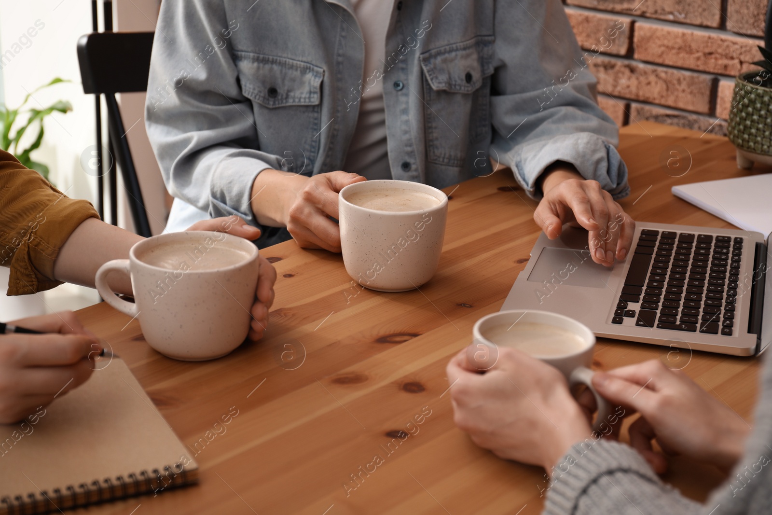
(1) Which object has the greater depth, the red brick @ (694,49) or the laptop keyboard @ (682,283)?
Solution: the red brick
(2) The speckled ceramic mug @ (188,291) width?
Solution: 103 mm
(3) The black chair @ (110,79) or the speckled ceramic mug @ (188,291), which one's closer?
Solution: the speckled ceramic mug
(4) Give an estimate of the overall length of the red brick @ (694,49).
Solution: 194 mm
